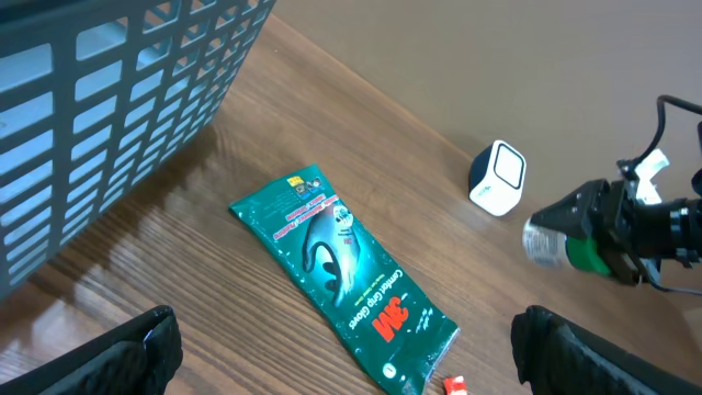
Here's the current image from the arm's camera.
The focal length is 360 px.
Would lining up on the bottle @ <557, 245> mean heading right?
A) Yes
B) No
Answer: A) Yes
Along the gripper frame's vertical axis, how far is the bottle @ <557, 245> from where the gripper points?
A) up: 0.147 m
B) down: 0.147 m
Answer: B) down: 0.147 m
